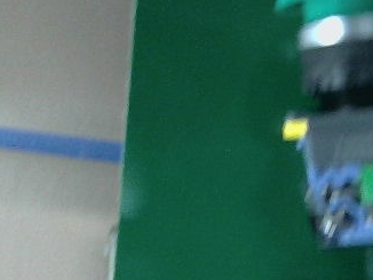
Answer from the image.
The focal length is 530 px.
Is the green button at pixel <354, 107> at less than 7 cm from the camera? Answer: No.
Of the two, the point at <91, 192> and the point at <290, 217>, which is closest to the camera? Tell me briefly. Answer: I'd say the point at <290, 217>.
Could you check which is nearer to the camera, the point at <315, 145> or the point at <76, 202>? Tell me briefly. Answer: The point at <315, 145> is closest.
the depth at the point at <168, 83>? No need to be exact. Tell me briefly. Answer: 17 cm, roughly.
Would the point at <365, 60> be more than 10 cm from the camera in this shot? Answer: Yes.
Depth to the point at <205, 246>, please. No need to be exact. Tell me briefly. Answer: 17 cm, roughly.
